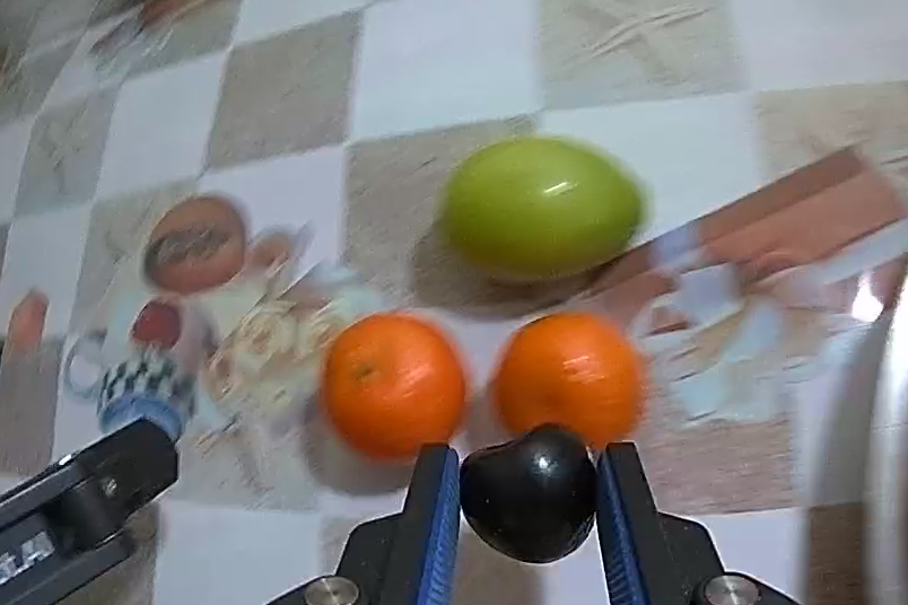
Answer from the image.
Would the green fruit near (x=541, y=208) need a longer hook than the small dark fruit near (x=530, y=507) to pull it in to the camera? yes
Would a depth camera at this viewpoint give the green fruit near (x=541, y=208) a greater depth reading than the small dark fruit near (x=530, y=507)? yes
